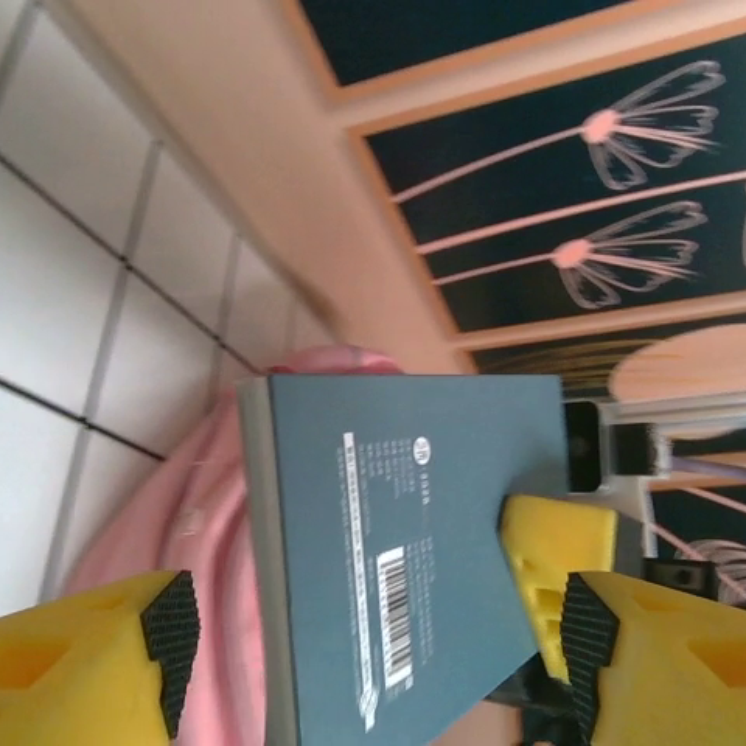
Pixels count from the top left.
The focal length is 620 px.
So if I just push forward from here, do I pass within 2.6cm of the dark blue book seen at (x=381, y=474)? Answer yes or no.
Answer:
yes
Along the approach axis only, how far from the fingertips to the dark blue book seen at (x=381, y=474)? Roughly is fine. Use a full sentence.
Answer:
Depth-wise, along the approach, the dark blue book seen at (x=381, y=474) lies in front of the fingers by 0.05m.
